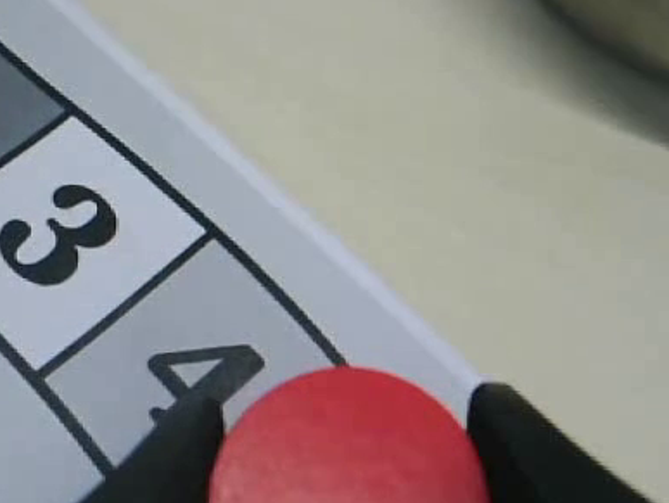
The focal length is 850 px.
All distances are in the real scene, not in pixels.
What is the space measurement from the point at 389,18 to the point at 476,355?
9.3 cm

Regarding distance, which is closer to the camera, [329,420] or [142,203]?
[329,420]

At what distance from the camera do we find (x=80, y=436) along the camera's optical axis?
15.6 cm

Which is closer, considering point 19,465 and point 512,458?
point 512,458

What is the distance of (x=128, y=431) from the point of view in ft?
0.515

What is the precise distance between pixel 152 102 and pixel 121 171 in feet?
0.068

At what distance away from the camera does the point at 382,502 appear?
10.7cm

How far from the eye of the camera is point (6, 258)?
6.76 inches

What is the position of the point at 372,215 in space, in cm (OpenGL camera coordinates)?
(0.8, 0.8, -18.8)

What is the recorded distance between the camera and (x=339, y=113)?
201mm

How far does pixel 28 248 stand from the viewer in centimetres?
17.3

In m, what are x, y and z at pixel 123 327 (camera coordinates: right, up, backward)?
(-0.042, -0.015, -0.167)

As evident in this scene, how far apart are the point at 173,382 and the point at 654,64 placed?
0.444 feet

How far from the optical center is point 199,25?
21.0 centimetres

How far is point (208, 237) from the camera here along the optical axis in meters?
0.179

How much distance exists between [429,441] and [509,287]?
3.04 inches

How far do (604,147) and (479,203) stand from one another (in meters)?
0.036

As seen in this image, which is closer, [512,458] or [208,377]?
[512,458]

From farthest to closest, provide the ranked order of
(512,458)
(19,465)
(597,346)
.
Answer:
(597,346)
(19,465)
(512,458)

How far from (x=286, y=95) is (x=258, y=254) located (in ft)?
0.146

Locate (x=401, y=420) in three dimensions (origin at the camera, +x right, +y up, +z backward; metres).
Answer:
(0.009, -0.022, -0.113)

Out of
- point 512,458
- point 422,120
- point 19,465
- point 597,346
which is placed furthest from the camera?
point 422,120

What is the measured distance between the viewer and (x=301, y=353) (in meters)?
0.168
